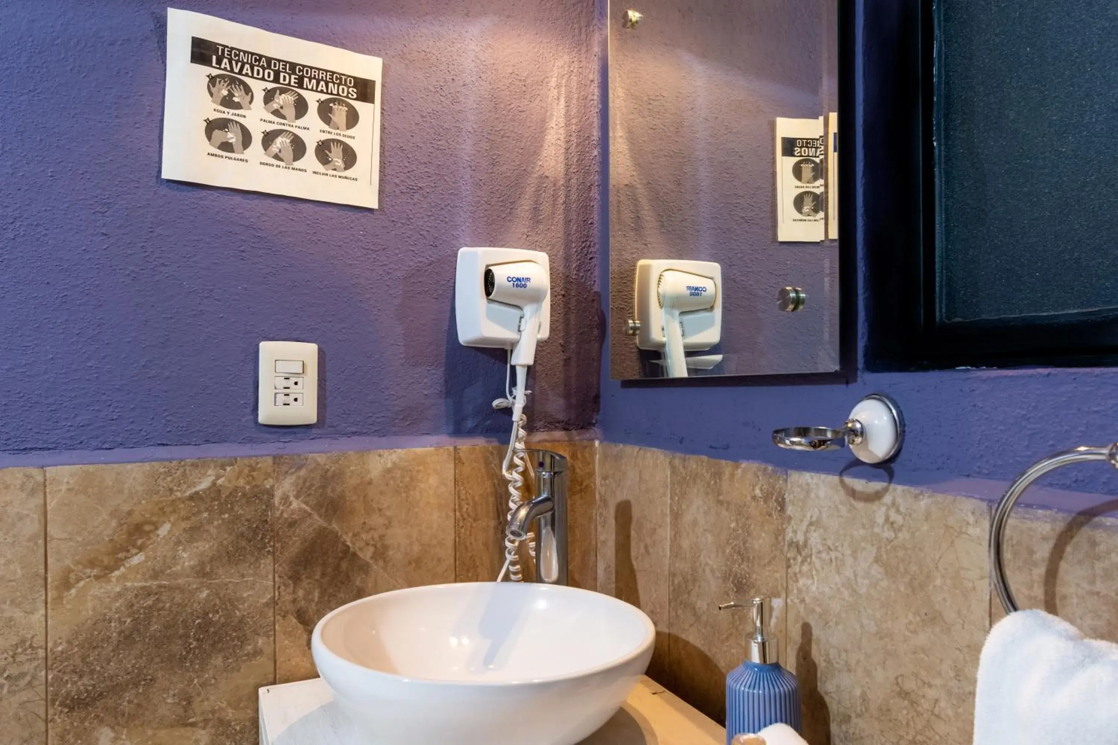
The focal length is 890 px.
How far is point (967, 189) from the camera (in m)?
0.907
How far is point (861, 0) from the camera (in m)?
0.968
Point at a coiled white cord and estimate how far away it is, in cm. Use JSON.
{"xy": [515, 468], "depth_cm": 132.9}
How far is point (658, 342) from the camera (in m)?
1.284
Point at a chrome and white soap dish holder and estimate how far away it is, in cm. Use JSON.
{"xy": [855, 433], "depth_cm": 92.6}
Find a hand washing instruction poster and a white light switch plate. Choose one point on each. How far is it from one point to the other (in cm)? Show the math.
Hand washing instruction poster: at (271, 113), depth ≈ 120.6 cm
White light switch plate: at (287, 383), depth ≈ 120.6 cm
Difference across the image ≈ 36.8 cm
Depth difference = 120.6 - 120.6 = 0.0 cm
Distance = √(difference across the image² + depth difference²) = √(36.8² + 0.0²) = 36.8 cm
